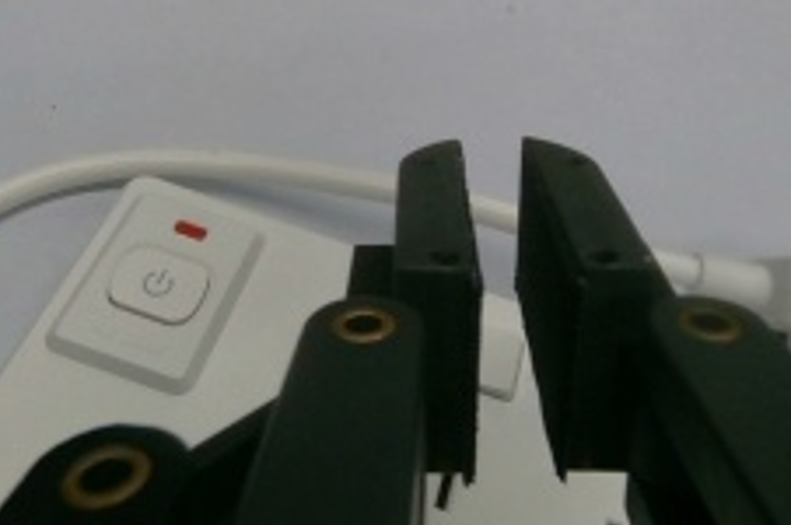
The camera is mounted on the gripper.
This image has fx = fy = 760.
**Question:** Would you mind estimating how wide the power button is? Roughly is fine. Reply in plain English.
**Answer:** Something like 2cm.

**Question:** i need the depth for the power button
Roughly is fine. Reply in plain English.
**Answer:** About 15cm.

